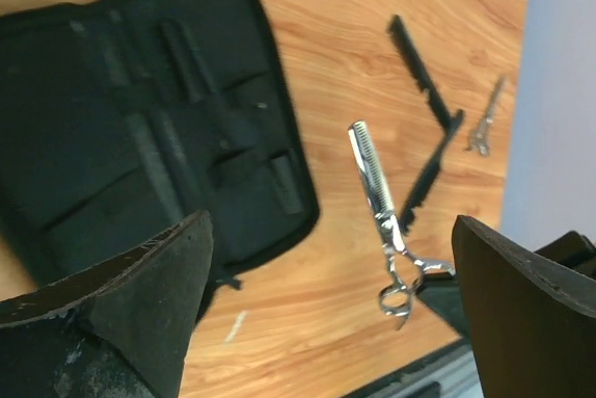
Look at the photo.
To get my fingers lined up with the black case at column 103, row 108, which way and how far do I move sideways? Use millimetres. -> Looks like 139mm left.
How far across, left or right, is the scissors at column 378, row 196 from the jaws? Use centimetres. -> Should be 2.6cm right.
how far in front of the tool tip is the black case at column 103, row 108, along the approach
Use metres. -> 0.117m or so.
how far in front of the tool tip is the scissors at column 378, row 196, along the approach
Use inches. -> Still 2.9in.
